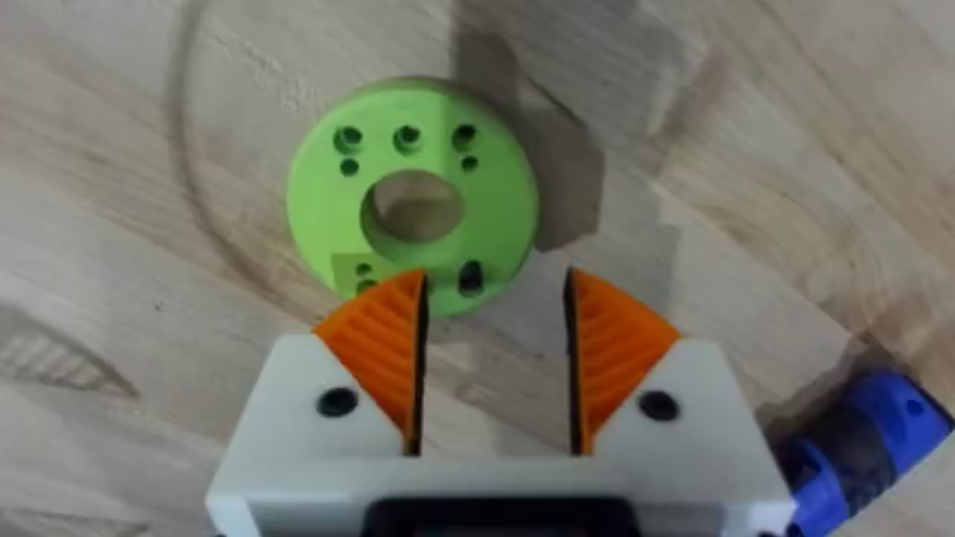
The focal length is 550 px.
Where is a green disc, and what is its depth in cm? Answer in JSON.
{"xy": [409, 127], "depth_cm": 18.3}
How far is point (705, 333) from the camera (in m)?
0.248
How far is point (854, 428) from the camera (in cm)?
24.8
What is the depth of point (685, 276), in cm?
23.2
